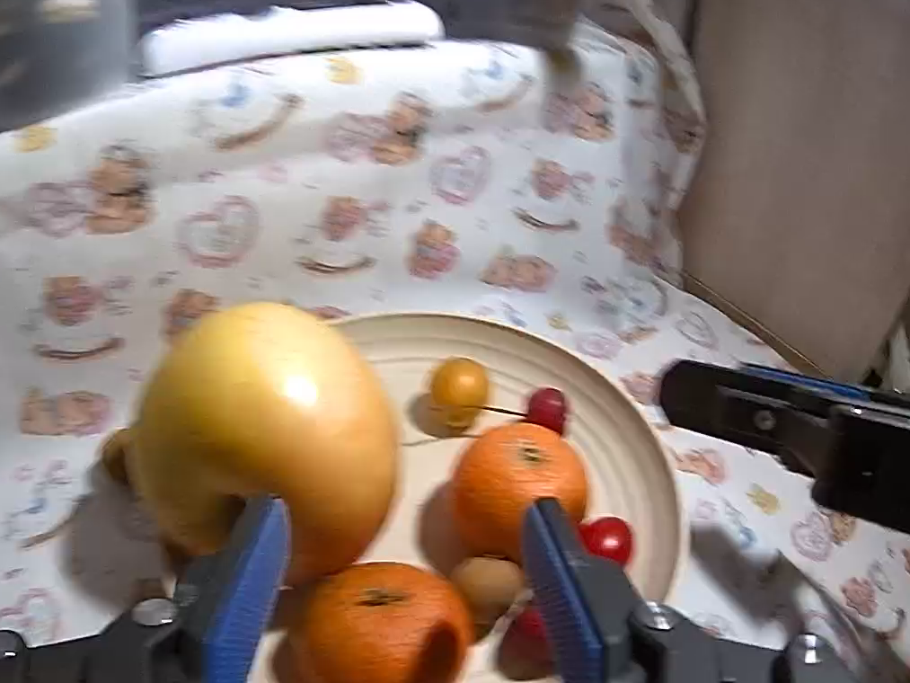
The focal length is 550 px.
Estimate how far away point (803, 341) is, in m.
0.305
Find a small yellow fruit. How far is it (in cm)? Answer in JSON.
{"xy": [459, 386], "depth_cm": 23.1}
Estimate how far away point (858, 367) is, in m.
0.271
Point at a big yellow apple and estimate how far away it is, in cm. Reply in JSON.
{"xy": [260, 403], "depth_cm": 14.0}
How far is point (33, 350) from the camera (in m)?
0.206
